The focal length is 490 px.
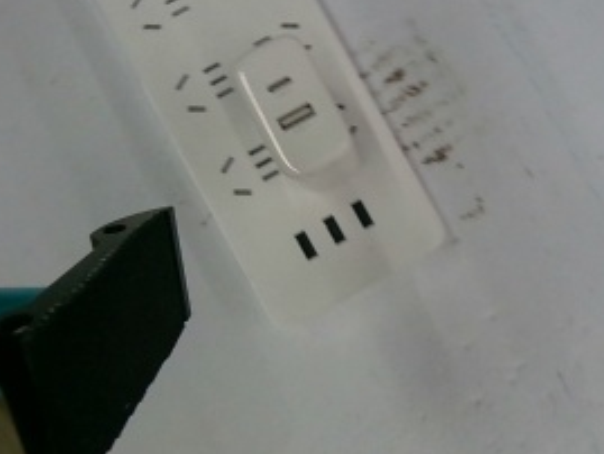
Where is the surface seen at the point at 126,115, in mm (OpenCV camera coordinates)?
(-85, -55, 252)

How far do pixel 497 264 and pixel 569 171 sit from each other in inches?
2.37

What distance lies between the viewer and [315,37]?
8.56 inches

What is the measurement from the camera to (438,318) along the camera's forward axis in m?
0.234

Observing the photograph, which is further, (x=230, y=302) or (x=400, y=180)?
(x=230, y=302)

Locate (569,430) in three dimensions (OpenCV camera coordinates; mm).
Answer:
(132, 101, 225)

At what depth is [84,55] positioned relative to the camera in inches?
10.07

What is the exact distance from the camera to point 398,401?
234 millimetres

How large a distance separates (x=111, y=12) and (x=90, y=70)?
39 mm

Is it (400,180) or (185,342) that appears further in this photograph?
(185,342)

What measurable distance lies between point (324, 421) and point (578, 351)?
0.130m

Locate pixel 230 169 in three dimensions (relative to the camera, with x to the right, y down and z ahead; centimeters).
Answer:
(-3.0, -2.5, 21.8)

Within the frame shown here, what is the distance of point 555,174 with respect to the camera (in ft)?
0.762

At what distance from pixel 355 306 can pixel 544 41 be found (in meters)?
0.167

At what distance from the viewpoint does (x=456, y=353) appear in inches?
9.14

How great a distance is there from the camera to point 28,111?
257 mm

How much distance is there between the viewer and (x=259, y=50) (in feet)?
0.707

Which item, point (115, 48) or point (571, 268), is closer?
point (571, 268)

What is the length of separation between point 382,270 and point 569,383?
0.376ft

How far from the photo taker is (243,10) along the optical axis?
221 mm

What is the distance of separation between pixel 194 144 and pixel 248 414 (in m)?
0.129
